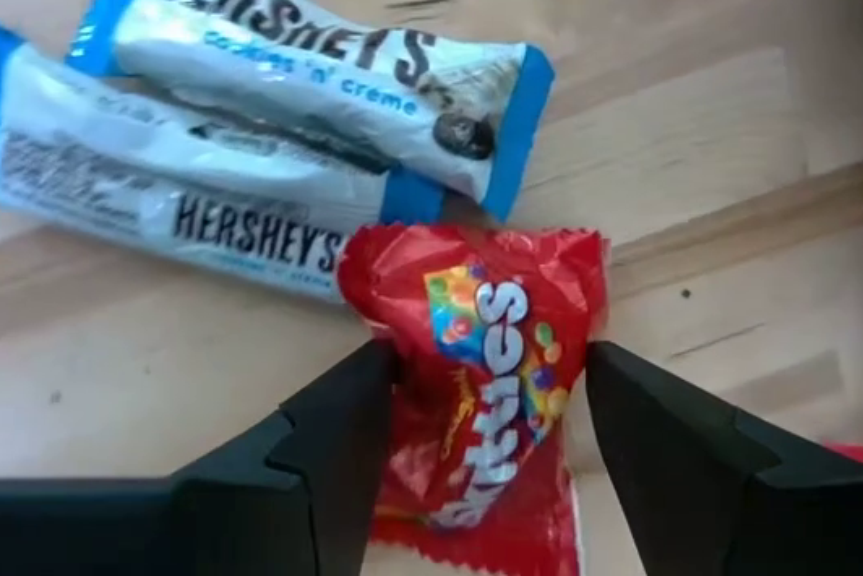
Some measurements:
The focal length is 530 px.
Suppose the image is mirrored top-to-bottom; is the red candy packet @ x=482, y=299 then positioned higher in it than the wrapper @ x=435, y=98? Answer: Yes.
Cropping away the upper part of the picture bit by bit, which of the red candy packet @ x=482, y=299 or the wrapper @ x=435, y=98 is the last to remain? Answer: The red candy packet.
